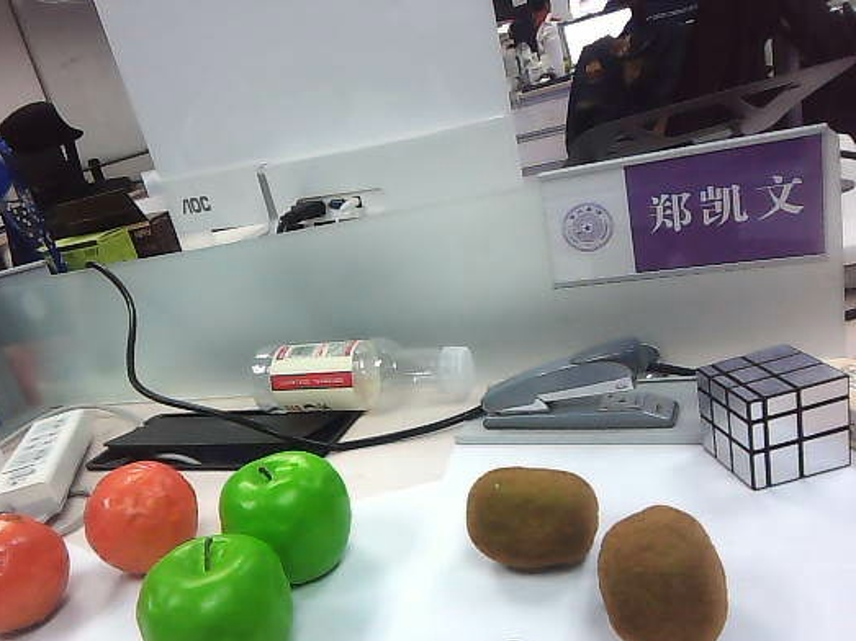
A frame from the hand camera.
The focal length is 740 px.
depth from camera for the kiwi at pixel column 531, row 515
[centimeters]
39.1cm.
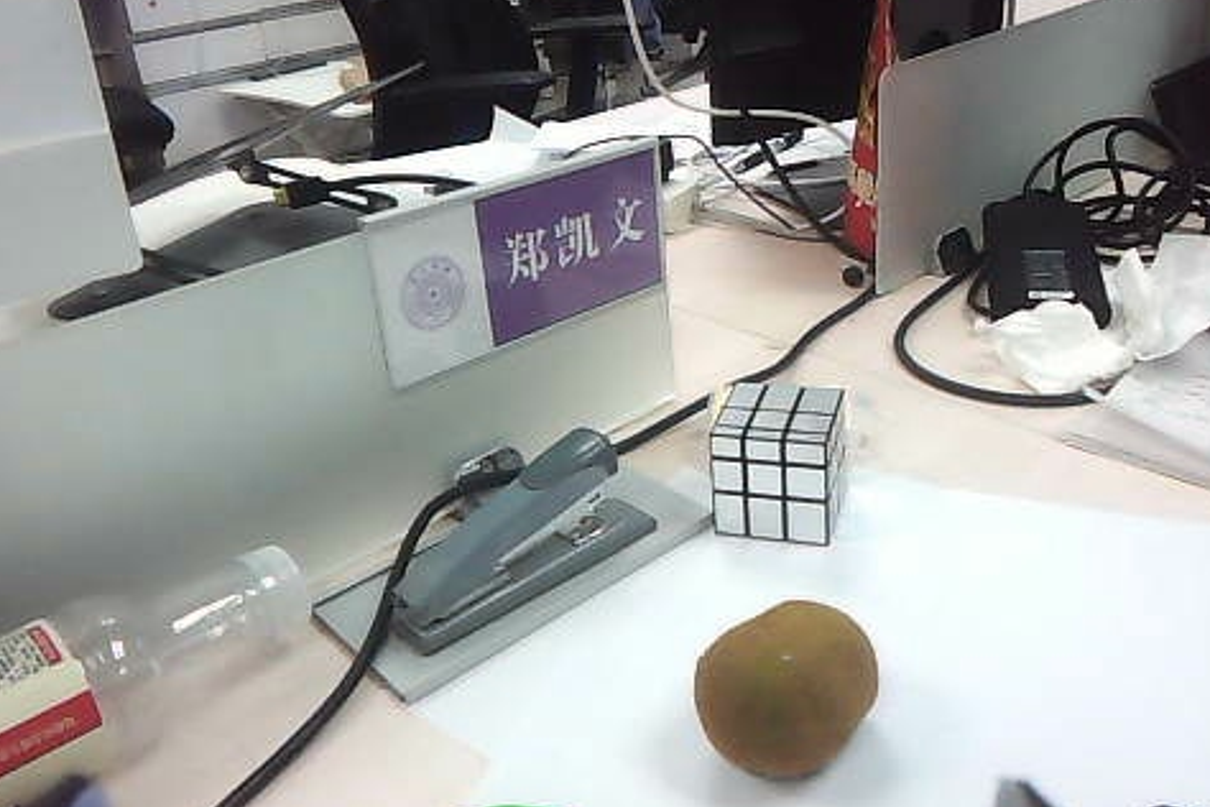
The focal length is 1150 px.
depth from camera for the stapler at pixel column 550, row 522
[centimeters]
53.5cm.
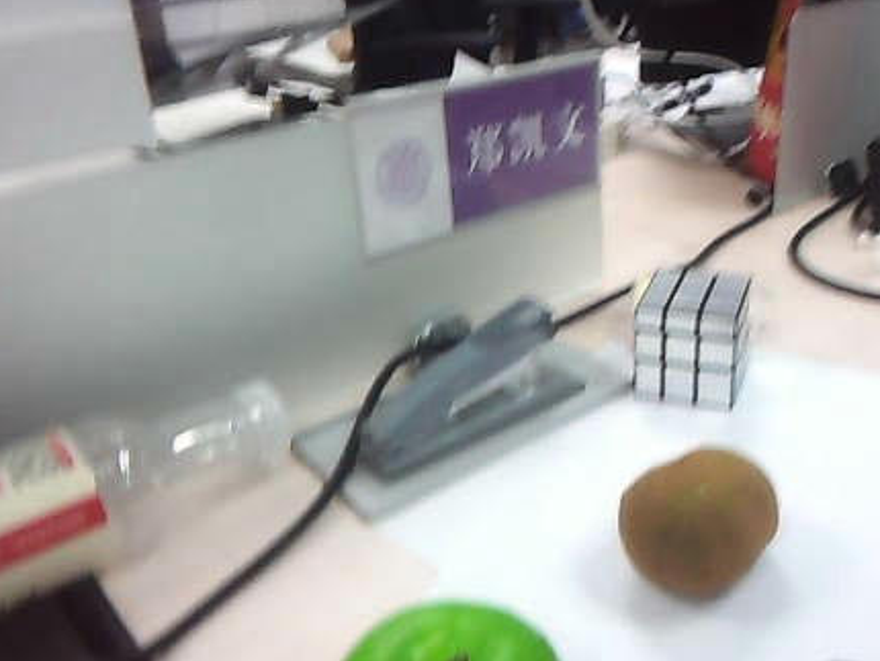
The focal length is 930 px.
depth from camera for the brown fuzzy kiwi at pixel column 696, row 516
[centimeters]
37.3cm.
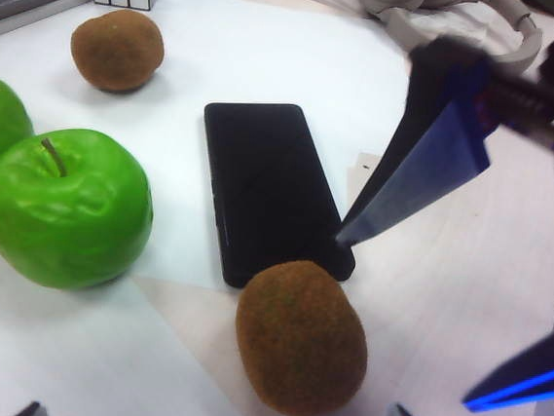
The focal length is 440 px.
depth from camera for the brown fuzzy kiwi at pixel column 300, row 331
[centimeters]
18.4cm.
